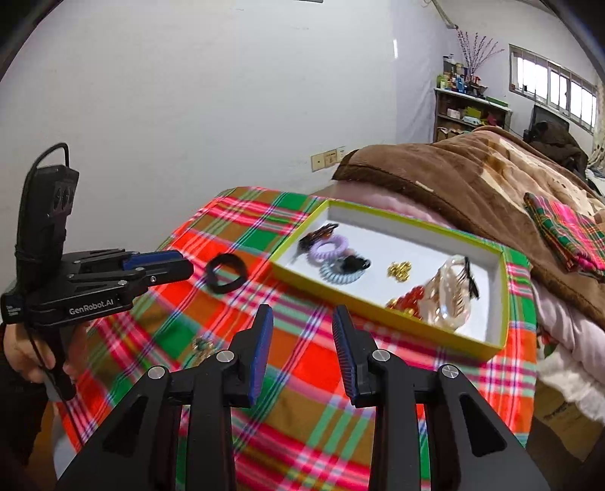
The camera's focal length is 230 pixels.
The point at (x=142, y=142) has a depth from the camera of 62.6 cm.
The point at (x=161, y=314) sits 26.3 cm from the camera.
Relative to the camera, the point at (x=466, y=103) is deeper than the point at (x=293, y=187) by 21.3 cm.
The picture puts the point at (x=132, y=360) at a depth of 21.1 cm.
Of the point at (x=413, y=156) and the point at (x=454, y=292), nearest the camera position is the point at (x=454, y=292).
